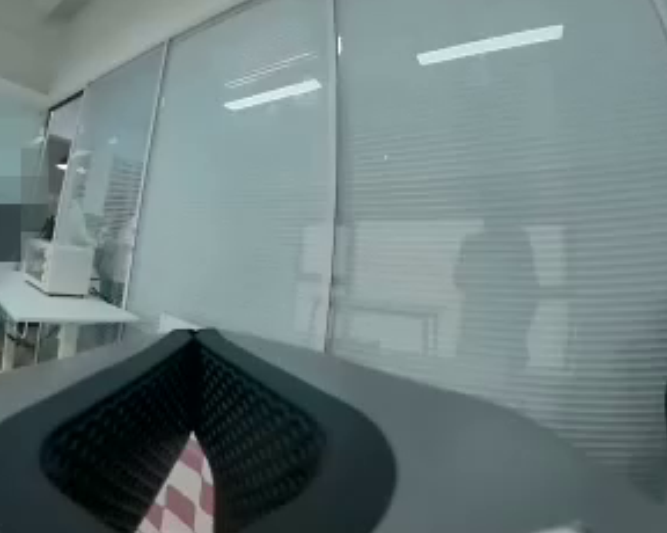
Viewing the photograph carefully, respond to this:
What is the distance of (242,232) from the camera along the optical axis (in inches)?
50.98

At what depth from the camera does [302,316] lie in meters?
1.190

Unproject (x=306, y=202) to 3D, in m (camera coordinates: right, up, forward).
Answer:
(-0.085, 0.212, 1.190)

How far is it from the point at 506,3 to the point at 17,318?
1974 mm

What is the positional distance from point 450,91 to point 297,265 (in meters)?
0.725

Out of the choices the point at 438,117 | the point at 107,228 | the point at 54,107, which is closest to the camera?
the point at 438,117

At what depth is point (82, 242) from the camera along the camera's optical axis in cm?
177.4

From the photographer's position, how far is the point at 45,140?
7.692 feet

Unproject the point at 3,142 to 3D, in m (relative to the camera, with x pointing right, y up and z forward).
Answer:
(-2.788, 0.929, 1.980)

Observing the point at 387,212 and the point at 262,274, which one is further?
the point at 262,274

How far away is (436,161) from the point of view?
3.354 feet

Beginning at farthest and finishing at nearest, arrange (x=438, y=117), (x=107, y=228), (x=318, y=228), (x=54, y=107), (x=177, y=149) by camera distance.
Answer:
(x=54, y=107) > (x=107, y=228) > (x=177, y=149) > (x=318, y=228) > (x=438, y=117)

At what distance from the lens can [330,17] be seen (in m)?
1.142

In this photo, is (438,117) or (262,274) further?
(262,274)

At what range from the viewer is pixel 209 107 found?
1.390m

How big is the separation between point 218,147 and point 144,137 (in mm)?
582

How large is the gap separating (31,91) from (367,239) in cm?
335.2

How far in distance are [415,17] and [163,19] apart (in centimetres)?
156.2

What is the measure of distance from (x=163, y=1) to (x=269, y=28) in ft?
3.480

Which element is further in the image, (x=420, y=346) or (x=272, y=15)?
(x=272, y=15)

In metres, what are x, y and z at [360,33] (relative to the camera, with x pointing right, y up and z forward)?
(0.144, 0.803, 1.103)

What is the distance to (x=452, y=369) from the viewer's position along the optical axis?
1.004 meters

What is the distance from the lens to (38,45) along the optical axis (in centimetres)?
209.4
